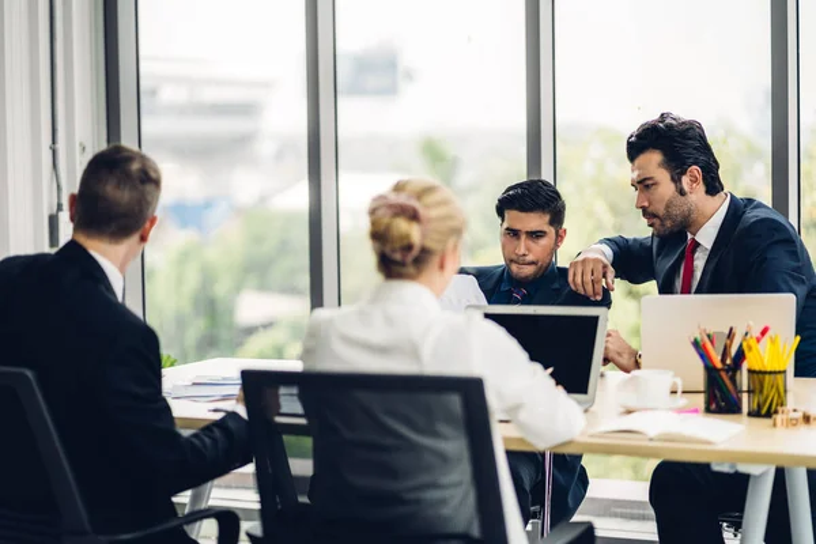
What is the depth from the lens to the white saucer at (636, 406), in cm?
254.3
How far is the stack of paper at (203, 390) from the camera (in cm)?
292.2
